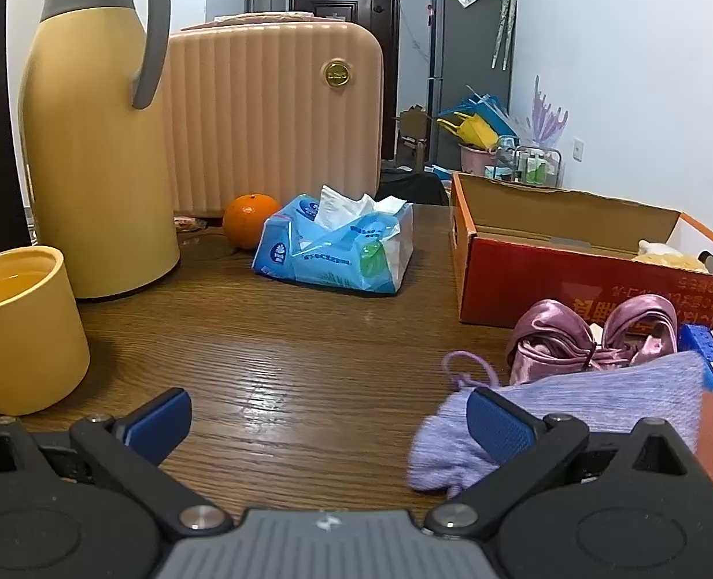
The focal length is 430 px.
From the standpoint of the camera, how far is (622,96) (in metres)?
1.239

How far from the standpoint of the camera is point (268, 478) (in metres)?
0.187

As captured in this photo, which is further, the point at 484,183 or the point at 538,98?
the point at 538,98

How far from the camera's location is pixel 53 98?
23.9 cm

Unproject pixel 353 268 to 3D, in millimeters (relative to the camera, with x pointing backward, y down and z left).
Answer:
(-344, -17, 2)

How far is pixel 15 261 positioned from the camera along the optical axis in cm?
22.7

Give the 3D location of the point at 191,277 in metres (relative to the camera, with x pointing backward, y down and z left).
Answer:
(-0.366, -0.010, 0.147)

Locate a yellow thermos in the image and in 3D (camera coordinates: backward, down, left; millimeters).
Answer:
[100, 159], at (-275, -98, 191)

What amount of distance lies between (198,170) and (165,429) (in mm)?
398

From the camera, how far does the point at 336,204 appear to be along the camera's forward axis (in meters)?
0.363

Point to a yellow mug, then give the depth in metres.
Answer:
(8, 327), 0.175 metres

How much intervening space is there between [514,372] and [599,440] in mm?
162

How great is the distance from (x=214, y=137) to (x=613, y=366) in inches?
16.72

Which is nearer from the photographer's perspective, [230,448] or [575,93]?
[230,448]

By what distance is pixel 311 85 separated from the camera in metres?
0.405

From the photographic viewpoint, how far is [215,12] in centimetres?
219.3

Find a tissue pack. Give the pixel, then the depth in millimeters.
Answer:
[332,252], 345 millimeters

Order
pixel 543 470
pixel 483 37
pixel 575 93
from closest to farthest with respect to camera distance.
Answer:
pixel 543 470 → pixel 575 93 → pixel 483 37

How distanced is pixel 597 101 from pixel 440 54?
4.674 ft

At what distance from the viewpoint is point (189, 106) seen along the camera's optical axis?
1.355 feet
